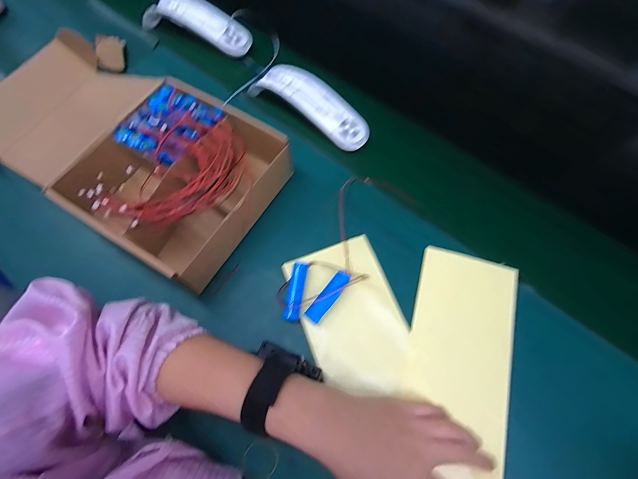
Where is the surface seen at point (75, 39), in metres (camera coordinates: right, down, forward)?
(-0.376, -0.308, 0.498)

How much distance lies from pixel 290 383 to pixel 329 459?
67 mm

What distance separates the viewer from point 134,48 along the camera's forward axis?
54.3cm

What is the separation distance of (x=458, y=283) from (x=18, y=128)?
2.108 feet

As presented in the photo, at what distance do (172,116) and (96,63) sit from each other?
23.8cm

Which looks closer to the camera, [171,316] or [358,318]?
[171,316]

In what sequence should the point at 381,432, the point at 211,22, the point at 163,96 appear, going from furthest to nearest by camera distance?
1. the point at 211,22
2. the point at 163,96
3. the point at 381,432

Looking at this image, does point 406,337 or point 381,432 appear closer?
point 381,432

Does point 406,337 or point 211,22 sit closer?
point 406,337

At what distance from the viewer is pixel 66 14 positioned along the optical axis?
0.629 meters

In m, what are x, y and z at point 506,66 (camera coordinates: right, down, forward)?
(0.381, -0.352, 0.656)

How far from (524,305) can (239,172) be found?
0.536 m

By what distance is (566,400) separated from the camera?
0.449 m

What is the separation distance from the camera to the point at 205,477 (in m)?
0.251

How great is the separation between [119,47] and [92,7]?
0.189m

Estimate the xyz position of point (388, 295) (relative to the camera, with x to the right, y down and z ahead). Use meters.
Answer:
(0.082, 0.067, 0.381)

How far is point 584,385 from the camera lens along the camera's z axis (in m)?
0.441

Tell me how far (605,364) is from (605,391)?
0.039 m

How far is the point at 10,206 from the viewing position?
453 millimetres

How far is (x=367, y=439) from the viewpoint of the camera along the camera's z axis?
0.270 meters

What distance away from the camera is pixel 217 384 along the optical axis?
30.1 cm

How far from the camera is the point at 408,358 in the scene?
1.163 feet

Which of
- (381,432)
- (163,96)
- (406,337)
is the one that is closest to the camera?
(381,432)
